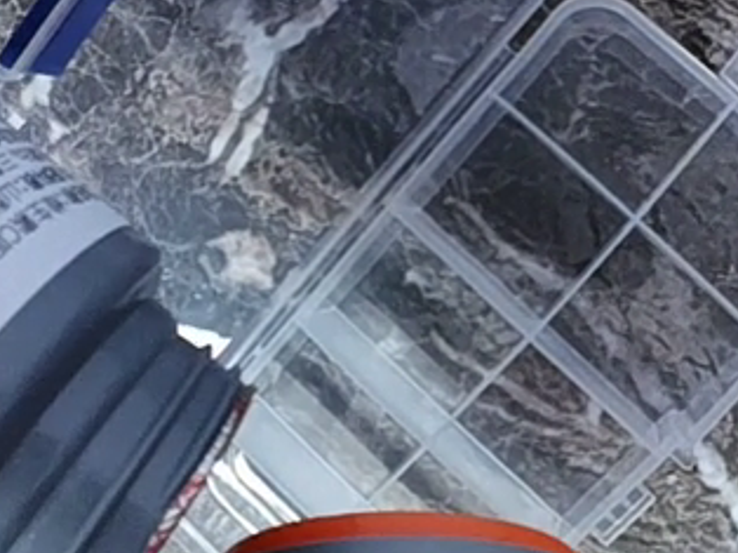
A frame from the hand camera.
Estimate depth: pixel (473, 41). [centimetres] No need to be exact. ~14 cm.
Need depth of pixel (537, 445) from the camera. [centimetres] No need to be exact. ~15 cm.
does pixel (529, 132) sit further than 30 cm away from the lens No.
Depth to pixel (694, 492), please. [centimetres] No need to be exact. ~14 cm.
Which of pixel (55, 212) or pixel (318, 281) is the shorter distance from the camera? Pixel (55, 212).
